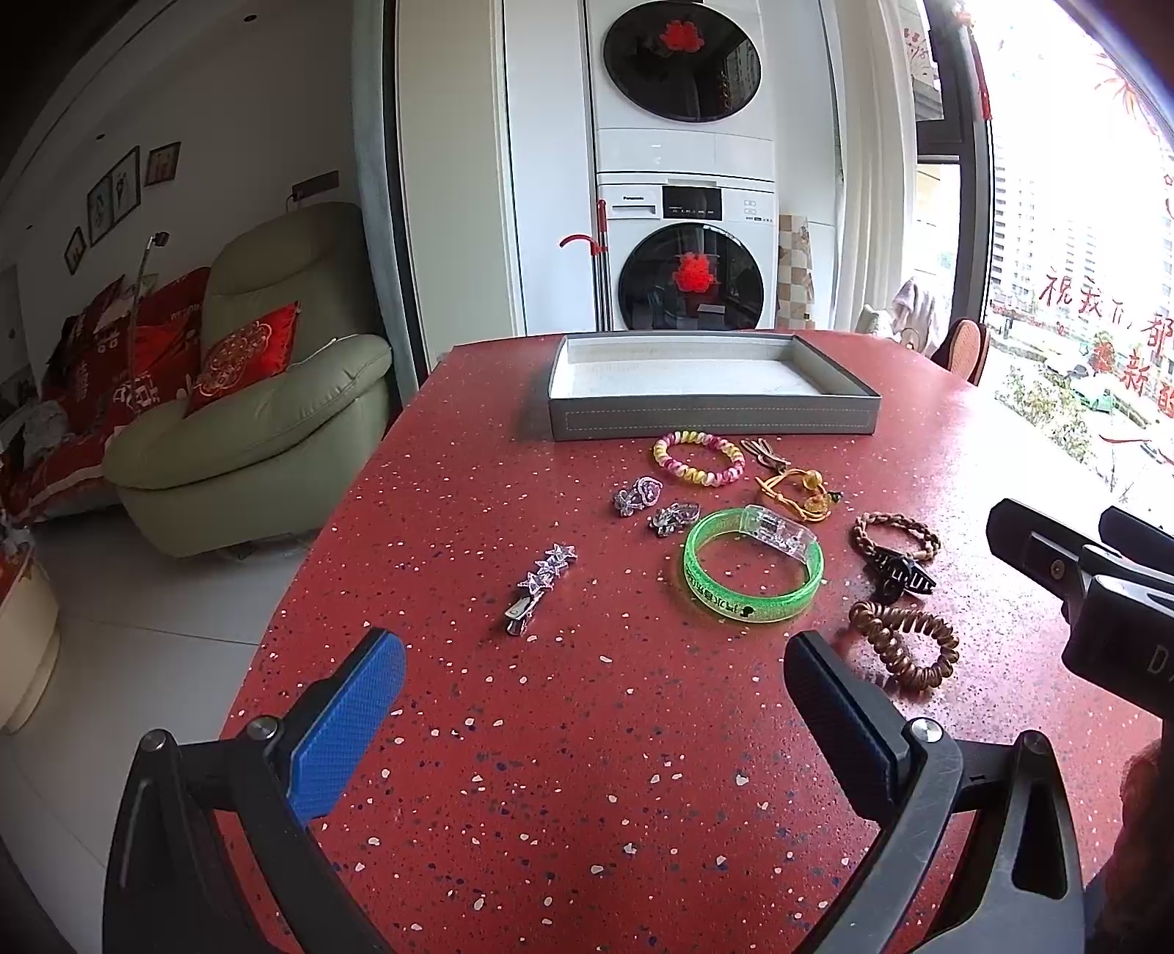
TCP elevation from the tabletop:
6.4 cm
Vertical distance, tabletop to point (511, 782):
0.0 cm
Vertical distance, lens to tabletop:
16.7 cm
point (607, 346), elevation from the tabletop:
2.1 cm
